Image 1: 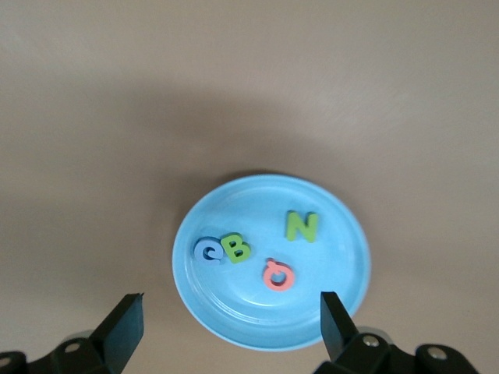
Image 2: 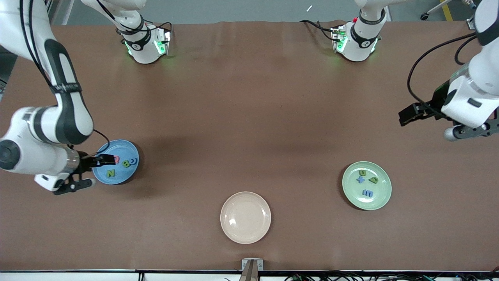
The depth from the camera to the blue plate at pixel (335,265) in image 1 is 31.5 cm.
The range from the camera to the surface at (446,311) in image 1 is 32.6 cm.
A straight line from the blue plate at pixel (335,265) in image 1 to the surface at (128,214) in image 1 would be 22.8 cm long.
